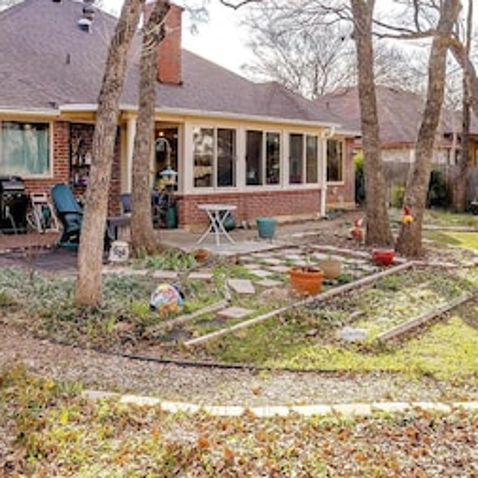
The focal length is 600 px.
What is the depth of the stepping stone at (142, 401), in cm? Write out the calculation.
Endpoints: (119, 399), (159, 403)
Physical size ≈ 25.7 cm
Apparent size = √((159 − 119)² + (403 − 399)²) = 40 px
Distance from the camera = focal length × physical size / apparent size = 600 × 25.7 / 40 = 385.5 cm
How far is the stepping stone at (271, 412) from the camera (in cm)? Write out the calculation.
Endpoints: (249, 412), (289, 411)
Physical size ≈ 24.9 cm
Apparent size = √((289 − 249)² + (412 − 411)²) = 40 px
Distance from the camera = focal length × physical size / apparent size = 600 × 24.9 / 40 = 373.5 cm
